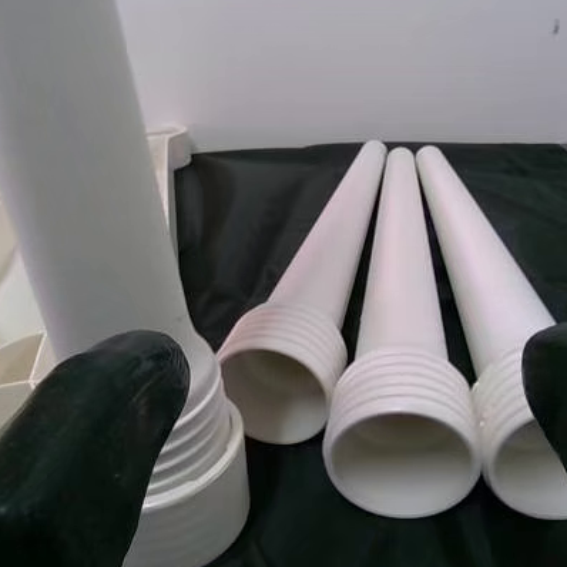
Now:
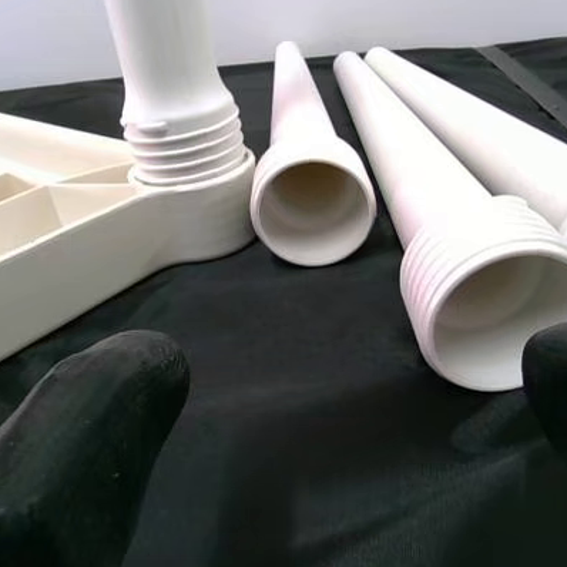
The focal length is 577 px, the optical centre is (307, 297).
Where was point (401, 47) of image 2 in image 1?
[488, 139]
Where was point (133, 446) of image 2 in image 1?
on the gripper
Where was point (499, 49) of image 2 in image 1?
out of view
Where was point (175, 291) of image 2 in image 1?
hidden
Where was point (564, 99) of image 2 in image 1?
out of view
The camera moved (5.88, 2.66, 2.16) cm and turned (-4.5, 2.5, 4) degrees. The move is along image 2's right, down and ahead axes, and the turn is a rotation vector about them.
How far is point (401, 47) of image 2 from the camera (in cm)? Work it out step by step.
Same point in image 1: (488, 139)
Lens distortion: small
With the camera's turn undone = (488, 139) rotated by (4.5, -2.5, -4) degrees = (452, 80)
Disparity in x = 452 − 401 = 51 px
Pixels from centre = 452 − 307 = 145 px
Depth = (focal length × move right − pixels from centre × move ahead) / disparity = (577 × 5.88 − 145 × 2.16) / 51 = (3392.76 − 313.2) / 51 = 3079.56 / 51 = 60.4 cm
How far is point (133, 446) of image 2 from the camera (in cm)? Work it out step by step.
Same point in image 1: it moves with the camera, so can't triangulate
Depth ≈ 7.6 cm
